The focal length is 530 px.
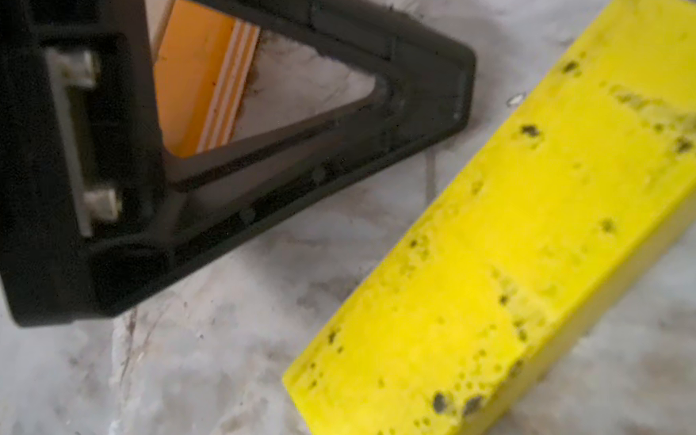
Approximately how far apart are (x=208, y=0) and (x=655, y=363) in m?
0.086

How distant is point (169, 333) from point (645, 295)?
110mm

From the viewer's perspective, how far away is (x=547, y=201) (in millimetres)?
85

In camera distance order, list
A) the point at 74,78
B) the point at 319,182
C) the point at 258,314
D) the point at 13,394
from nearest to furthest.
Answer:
the point at 74,78 < the point at 319,182 < the point at 258,314 < the point at 13,394

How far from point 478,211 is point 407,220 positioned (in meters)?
0.025

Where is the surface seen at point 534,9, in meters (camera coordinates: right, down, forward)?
(0.039, -0.041, 0.116)

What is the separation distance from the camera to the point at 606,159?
83 mm

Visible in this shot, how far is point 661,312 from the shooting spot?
8.6 cm

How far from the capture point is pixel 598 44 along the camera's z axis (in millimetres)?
90

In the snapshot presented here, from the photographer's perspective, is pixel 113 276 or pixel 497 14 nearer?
pixel 113 276

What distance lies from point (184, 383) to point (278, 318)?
3.1cm

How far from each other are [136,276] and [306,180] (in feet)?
0.115

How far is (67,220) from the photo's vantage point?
8.1 centimetres

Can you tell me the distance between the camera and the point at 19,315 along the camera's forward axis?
88mm

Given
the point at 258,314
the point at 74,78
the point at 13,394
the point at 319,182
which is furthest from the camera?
the point at 13,394

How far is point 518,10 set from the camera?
0.386 feet

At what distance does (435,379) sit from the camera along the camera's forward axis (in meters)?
0.085

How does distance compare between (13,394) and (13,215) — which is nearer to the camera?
(13,215)

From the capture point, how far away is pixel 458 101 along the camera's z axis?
4.06 inches

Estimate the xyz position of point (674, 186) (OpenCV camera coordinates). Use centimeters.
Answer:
(4.5, -0.4, 7.7)

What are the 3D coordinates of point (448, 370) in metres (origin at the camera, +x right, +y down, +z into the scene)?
(0.016, 0.023, 0.084)

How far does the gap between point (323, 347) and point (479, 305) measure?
3.0cm

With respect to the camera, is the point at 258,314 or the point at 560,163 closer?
the point at 560,163
